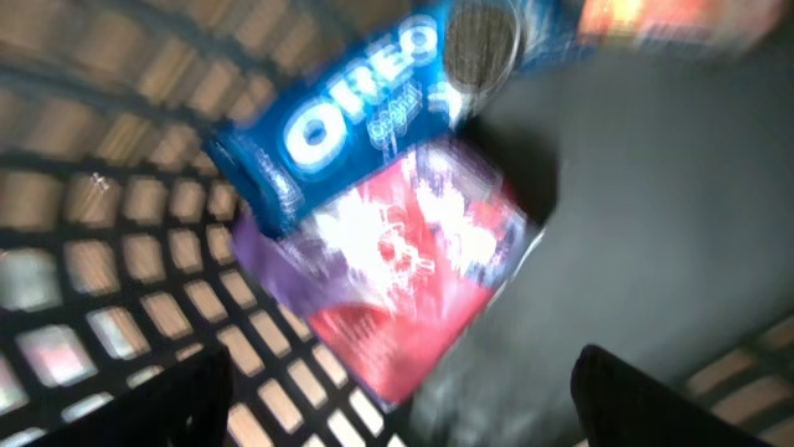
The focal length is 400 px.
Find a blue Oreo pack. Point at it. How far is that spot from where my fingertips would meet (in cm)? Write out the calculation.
Where the fingertips would meet: pixel (397, 367), depth ≈ 9.5 cm
Blue Oreo pack: pixel (340, 123), depth ≈ 18.9 cm
Forward = object depth − fingertip depth = 18.9 − 9.5 = 9.4 cm
Right of the fingertips ≈ -2.7 cm
Down from the fingertips ≈ -8.1 cm
Distance = √(forward² + right² + down²) = √(9.4² + (-2.7)² + (-8.1)²) = 12.7 cm
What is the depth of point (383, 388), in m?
0.203
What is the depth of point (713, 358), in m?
0.194
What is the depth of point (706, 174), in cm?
19.4
